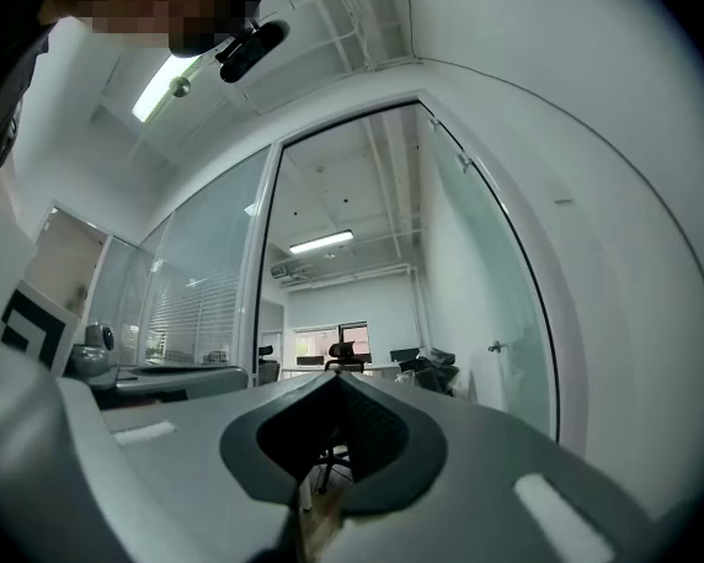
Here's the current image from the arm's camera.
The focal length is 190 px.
How far away does the point at (325, 297) sit from the point where this was shot? Close to 5.05 m.
Of the two, the point at (350, 309) and the point at (264, 145), which is closest to the camera? The point at (264, 145) is nearer.
Which sits closer to the camera, the point at (463, 283) or the point at (278, 275), in this frame? It's the point at (463, 283).
Can you tell how far the point at (339, 254) is from the camera? 5.15 m.
What's the range from the camera to the point at (433, 333)? Around 3.89 m.
